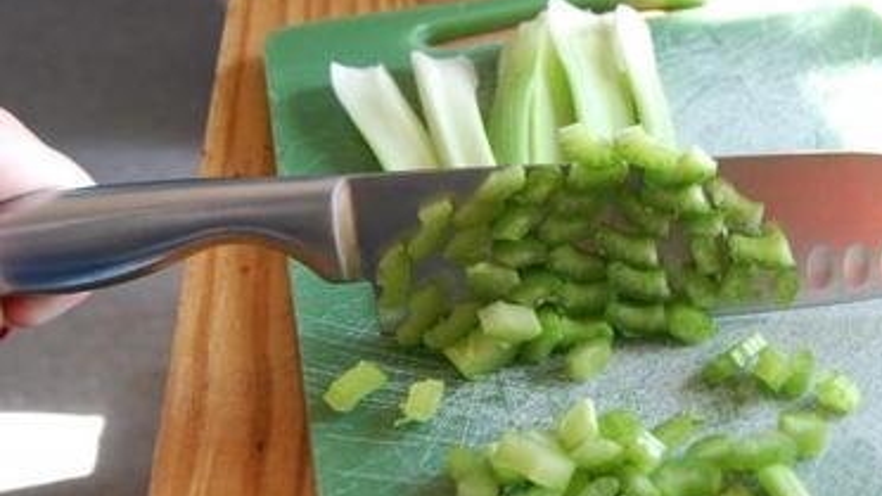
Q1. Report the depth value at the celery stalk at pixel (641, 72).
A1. The camera is 53.8 centimetres from the celery stalk at pixel (641, 72).

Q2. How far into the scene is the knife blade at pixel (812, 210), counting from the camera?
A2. About 46.9 centimetres from the camera.

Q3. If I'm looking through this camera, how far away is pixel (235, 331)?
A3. That's 47.8 centimetres.

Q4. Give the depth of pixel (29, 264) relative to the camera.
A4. I'd say 43.6 centimetres.

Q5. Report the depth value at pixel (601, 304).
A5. Around 46.7 centimetres.

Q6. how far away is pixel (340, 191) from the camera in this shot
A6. Roughly 45.8 centimetres.

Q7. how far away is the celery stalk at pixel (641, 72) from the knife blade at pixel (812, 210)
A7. Straight line: 8.8 centimetres.

